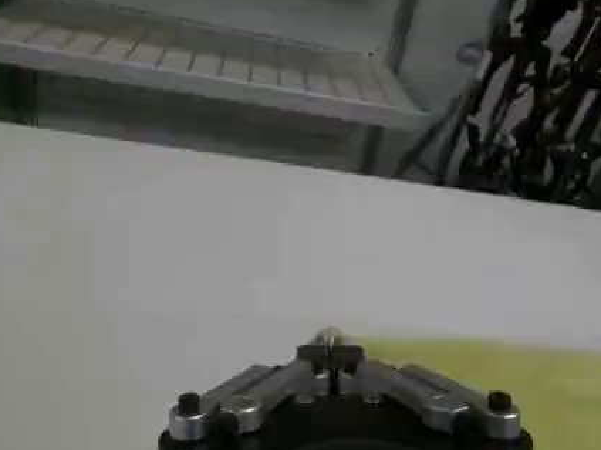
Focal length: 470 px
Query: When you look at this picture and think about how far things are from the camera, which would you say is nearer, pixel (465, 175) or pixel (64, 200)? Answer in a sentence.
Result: Measured from the camera, the closer of pixel (465, 175) and pixel (64, 200) is pixel (64, 200).
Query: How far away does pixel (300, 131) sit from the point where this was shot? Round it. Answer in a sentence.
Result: Pixel (300, 131) lies at roughly 1.31 m from the camera.
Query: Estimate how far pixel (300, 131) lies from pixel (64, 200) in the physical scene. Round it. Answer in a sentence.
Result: Pixel (300, 131) lies at a distance from pixel (64, 200) of about 0.98 m.
